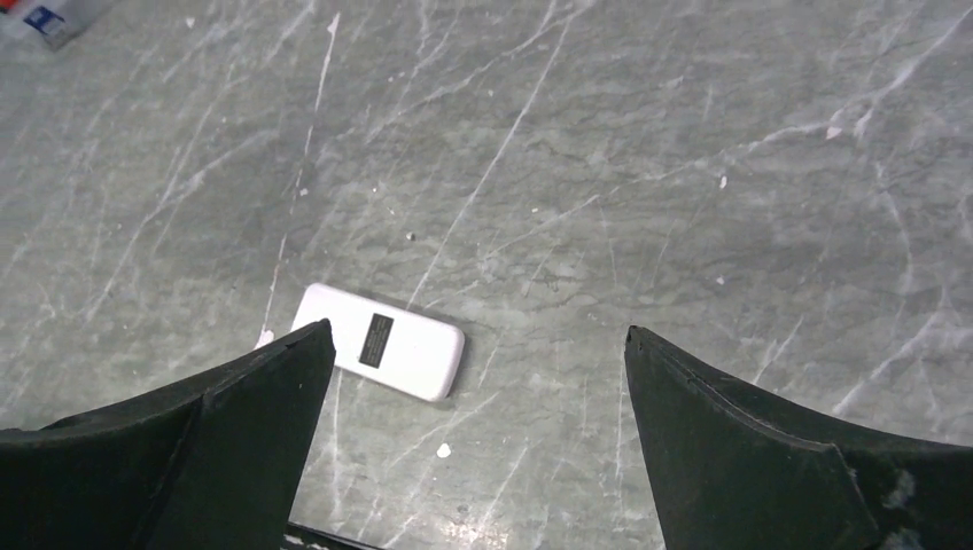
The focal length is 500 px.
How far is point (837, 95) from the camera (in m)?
0.327
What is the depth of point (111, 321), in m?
0.451
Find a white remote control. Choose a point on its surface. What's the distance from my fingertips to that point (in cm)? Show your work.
Where the fingertips would meet: at (476, 335), depth ≈ 14.9 cm
White remote control: at (399, 348), depth ≈ 35.0 cm
Ahead = object depth − fingertip depth = 35.0 − 14.9 = 20.1 cm
Right of the fingertips ≈ -6.1 cm
Down from the fingertips ≈ 3.5 cm
Distance = √(ahead² + right² + down²) = √(20.1² + (-6.1)² + 3.5²) = 21.3 cm
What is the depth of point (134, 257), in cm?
46.0
